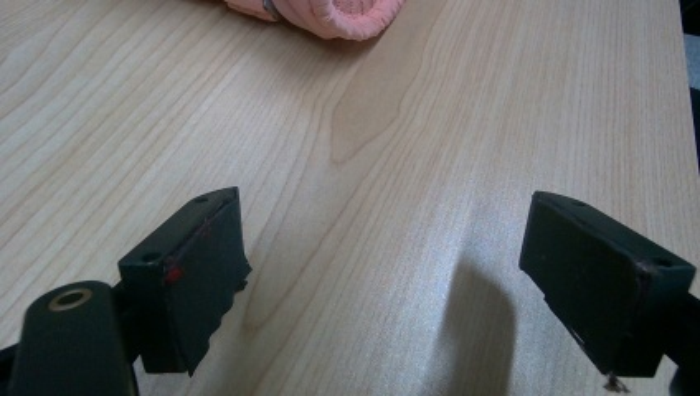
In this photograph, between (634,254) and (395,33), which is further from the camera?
(395,33)

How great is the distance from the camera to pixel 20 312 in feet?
0.300

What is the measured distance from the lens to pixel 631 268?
6.2 cm

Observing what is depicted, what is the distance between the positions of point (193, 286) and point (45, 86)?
0.380ft

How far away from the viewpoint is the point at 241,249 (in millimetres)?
95

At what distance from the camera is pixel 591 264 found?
71mm

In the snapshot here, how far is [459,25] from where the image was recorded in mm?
169

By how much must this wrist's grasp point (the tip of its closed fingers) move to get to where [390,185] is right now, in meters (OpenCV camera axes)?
(0.004, -0.012, 0.007)

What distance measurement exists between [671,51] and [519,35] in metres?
0.076

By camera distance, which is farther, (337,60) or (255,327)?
(337,60)

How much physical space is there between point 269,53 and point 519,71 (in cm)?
10.8

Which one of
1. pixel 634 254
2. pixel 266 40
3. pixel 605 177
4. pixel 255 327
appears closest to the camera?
pixel 634 254

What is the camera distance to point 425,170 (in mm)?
125

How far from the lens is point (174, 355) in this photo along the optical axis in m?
0.064

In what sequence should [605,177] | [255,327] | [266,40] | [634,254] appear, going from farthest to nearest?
[266,40] > [605,177] > [255,327] > [634,254]

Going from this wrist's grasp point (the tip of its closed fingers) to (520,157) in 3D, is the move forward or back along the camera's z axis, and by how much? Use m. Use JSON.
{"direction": "forward", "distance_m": 0.019}

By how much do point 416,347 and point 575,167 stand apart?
0.298ft

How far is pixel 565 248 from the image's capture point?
79mm

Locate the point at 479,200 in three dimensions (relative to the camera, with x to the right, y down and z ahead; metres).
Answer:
(0.044, 0.001, 0.121)

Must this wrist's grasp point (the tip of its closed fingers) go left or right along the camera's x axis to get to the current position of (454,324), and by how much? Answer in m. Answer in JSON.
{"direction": "right", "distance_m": 0.020}

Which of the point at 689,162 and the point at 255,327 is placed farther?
the point at 689,162

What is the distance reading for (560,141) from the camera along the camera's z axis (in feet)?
0.454

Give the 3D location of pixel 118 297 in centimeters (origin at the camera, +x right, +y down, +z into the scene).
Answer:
(-4.0, 1.7, 6.2)

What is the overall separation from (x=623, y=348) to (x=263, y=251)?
0.283 ft

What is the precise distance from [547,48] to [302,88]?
0.117 metres

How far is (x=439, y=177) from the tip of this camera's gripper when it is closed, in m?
0.028

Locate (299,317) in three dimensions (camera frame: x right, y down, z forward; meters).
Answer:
(-0.014, 0.032, 0.097)
